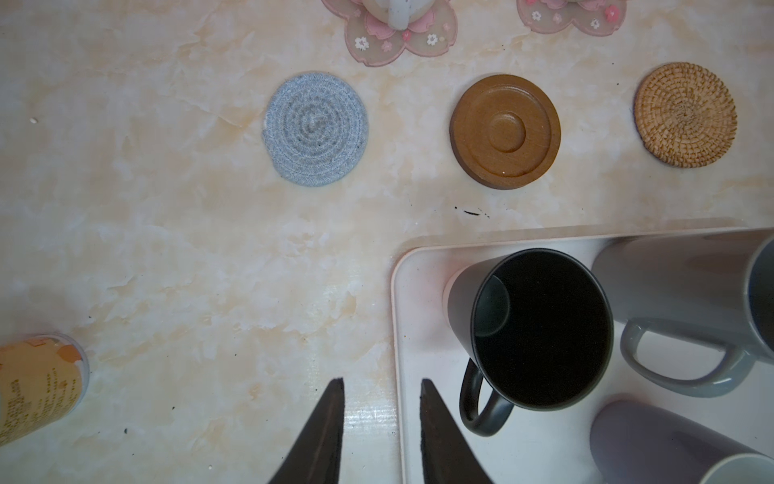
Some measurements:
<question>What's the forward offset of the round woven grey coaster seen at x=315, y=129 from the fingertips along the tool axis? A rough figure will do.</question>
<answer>23 centimetres</answer>
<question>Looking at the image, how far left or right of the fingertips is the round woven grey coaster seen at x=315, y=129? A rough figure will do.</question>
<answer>6 centimetres left</answer>
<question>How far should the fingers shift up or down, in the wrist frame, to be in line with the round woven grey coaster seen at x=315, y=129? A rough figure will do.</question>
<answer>6 centimetres up</answer>
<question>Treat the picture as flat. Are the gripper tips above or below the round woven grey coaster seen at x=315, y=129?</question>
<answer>below</answer>
